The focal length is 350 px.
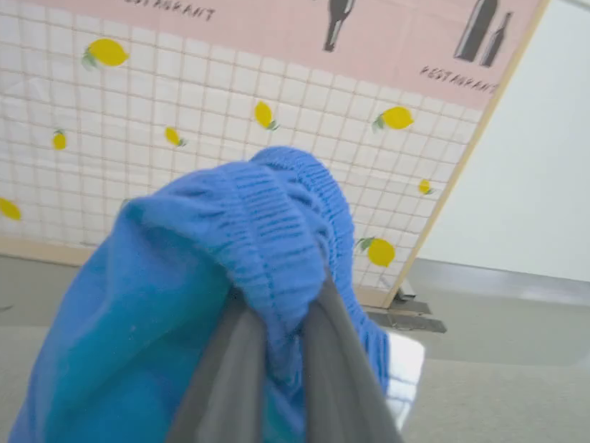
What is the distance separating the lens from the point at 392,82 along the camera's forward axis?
0.711 m

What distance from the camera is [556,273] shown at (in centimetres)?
133.9

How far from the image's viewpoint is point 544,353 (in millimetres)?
1097

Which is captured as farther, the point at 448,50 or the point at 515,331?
the point at 515,331

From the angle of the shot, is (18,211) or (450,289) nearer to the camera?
(18,211)

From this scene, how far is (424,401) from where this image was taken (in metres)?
0.421

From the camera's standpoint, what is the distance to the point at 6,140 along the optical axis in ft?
2.242

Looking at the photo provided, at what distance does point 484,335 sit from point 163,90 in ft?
3.641

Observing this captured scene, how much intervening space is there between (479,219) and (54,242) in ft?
4.048

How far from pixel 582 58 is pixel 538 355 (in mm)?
831

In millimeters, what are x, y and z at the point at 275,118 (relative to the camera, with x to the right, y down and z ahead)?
(-43, -216, 722)

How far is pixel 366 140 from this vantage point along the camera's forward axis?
0.773 m

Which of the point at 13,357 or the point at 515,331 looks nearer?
the point at 13,357

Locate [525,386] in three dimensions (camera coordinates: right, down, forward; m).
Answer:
(0.308, 0.221, 0.490)

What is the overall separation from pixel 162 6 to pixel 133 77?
142 millimetres

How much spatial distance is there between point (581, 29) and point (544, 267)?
80.4 centimetres

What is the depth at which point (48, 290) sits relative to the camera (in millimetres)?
798

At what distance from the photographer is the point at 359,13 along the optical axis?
633 millimetres

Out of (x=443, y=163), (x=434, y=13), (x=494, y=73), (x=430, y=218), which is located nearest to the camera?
(x=434, y=13)

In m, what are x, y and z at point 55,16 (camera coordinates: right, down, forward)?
(-0.426, -0.365, 0.567)

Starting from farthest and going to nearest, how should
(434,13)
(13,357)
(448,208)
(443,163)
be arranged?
1. (448,208)
2. (443,163)
3. (434,13)
4. (13,357)

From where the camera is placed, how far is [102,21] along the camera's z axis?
0.582 metres

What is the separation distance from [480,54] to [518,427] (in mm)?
644
